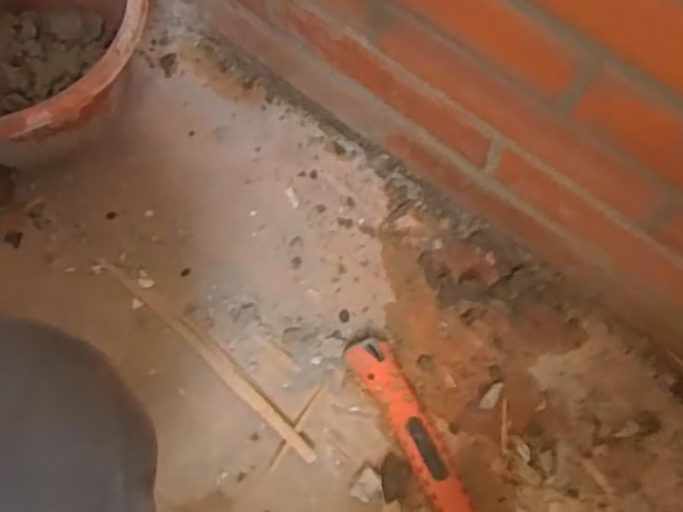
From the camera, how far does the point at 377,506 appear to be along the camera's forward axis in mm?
566

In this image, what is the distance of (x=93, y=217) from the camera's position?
63.9 cm

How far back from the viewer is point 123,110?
0.671 metres

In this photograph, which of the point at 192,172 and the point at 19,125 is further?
the point at 192,172

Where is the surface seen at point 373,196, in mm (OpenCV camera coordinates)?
(28, -58, 655)

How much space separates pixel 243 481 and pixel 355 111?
1.095 ft

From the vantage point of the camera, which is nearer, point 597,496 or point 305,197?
point 597,496

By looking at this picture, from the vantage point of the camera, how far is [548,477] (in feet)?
1.892

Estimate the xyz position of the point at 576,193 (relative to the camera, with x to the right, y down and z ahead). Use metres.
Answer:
(0.171, -0.049, 0.522)

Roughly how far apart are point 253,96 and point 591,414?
418mm

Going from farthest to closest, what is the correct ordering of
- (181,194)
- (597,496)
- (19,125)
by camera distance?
1. (181,194)
2. (597,496)
3. (19,125)

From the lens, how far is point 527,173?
549mm

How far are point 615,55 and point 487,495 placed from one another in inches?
13.63

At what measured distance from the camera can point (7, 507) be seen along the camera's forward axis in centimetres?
21.6

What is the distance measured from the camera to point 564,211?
0.555 metres

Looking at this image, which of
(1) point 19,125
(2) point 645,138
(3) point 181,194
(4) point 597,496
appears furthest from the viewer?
(3) point 181,194

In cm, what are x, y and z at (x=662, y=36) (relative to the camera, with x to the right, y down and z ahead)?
(16.6, -11.5, 35.9)

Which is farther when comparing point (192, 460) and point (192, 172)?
point (192, 172)

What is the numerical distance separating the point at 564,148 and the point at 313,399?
0.281 meters

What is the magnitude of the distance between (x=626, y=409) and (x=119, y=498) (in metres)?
0.464

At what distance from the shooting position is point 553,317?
24.79 inches

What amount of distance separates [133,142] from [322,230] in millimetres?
205

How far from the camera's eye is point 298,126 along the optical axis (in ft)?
2.222
